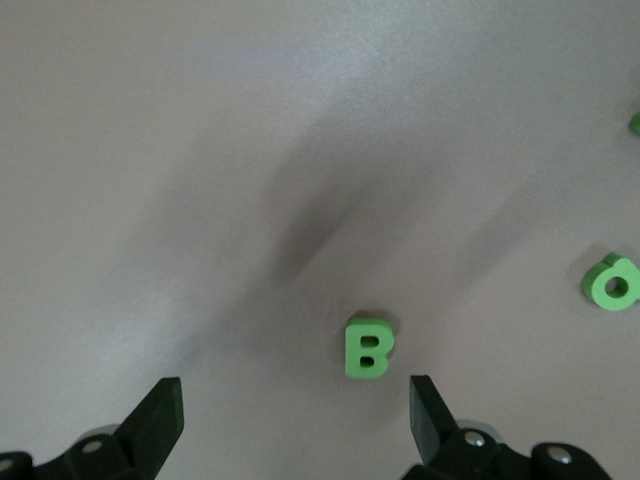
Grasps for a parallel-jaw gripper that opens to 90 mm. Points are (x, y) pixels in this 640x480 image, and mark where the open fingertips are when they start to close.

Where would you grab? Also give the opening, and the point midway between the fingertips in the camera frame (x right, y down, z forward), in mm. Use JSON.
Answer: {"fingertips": [[325, 344], [410, 348]], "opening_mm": 45, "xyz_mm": [24, 56, 206]}

